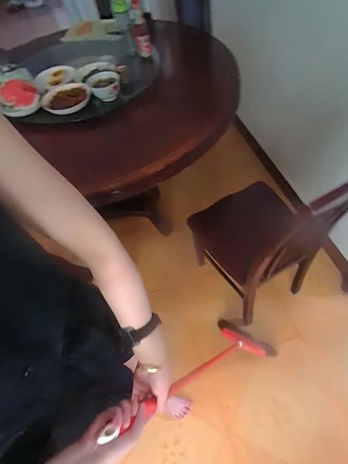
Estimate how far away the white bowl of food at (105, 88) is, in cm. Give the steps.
Endpoints: (85, 83), (120, 83)
Actual size ≈ 13.6 cm
Size in pixels = 120 - 85 = 35 px
Focal length ≈ 250 px
Distance from the camera = focal length · actual size / size in pixels = 250 · 13.6 / 35 = 97.1 cm
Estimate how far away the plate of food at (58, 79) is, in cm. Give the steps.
Endpoints: (35, 86), (75, 69)
Actual size ≈ 17.8 cm
Size in pixels = √((75 - 35)² + (86 - 69)²) = 43 px
Distance from the camera = focal length · actual size / size in pixels = 250 · 17.8 / 43 = 103.5 cm
